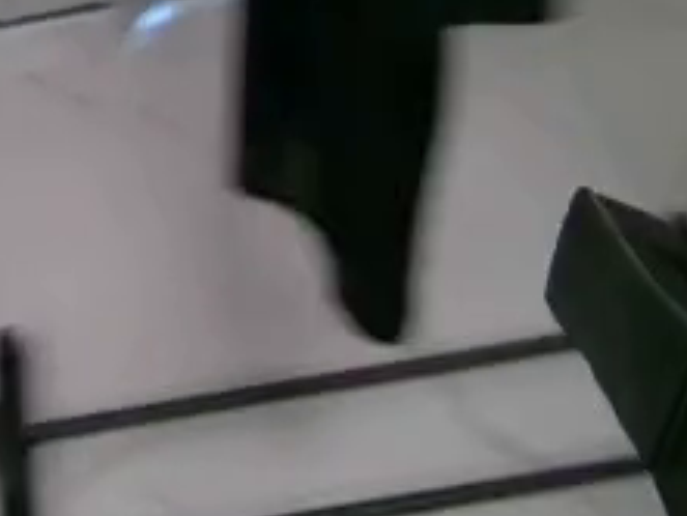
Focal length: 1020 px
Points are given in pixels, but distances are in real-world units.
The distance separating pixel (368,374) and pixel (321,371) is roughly 4.6 cm.
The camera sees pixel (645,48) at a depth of 141.4 cm.
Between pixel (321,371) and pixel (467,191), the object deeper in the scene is pixel (467,191).
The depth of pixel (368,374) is 104.5 cm.
